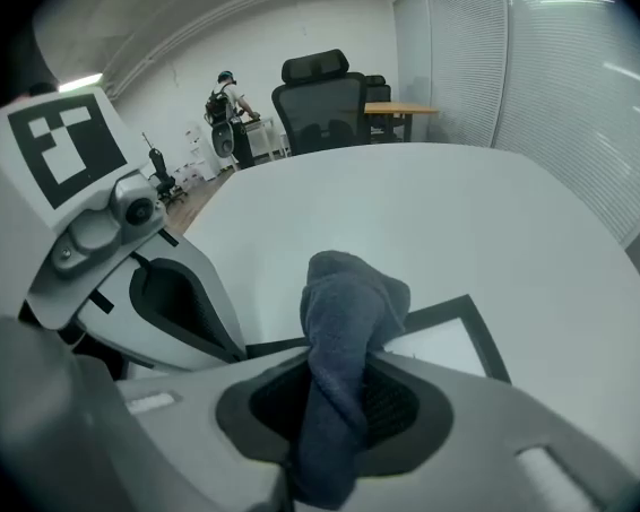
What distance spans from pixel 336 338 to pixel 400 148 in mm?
458

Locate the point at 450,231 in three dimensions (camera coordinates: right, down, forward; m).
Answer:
(0.152, -0.031, 0.169)

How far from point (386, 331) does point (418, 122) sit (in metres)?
2.793

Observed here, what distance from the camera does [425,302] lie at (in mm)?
126

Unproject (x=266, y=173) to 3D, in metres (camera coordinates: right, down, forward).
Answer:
(-0.133, -0.202, 0.394)

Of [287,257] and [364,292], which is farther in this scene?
[287,257]

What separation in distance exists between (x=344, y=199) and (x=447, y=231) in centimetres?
14.6

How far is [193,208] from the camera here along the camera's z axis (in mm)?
2321

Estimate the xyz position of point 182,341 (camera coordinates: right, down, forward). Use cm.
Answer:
(-7.9, 4.8, 7.7)

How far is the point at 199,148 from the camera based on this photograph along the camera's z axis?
2625 millimetres

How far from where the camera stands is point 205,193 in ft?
8.483

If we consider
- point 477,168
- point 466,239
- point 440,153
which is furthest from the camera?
point 440,153

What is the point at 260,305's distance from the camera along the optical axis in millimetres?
160

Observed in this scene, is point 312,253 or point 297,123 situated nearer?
point 312,253

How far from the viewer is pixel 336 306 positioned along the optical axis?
0.096 metres

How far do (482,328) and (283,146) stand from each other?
3.329m

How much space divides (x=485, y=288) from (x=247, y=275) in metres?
0.248

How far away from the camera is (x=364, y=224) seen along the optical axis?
0.665 feet

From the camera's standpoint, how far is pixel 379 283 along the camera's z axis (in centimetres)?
11.1

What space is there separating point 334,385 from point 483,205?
0.975 ft

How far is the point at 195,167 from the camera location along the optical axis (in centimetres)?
289.5

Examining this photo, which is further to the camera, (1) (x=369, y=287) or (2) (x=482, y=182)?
(2) (x=482, y=182)

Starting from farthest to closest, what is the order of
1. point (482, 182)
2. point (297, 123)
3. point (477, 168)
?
point (297, 123) > point (477, 168) > point (482, 182)
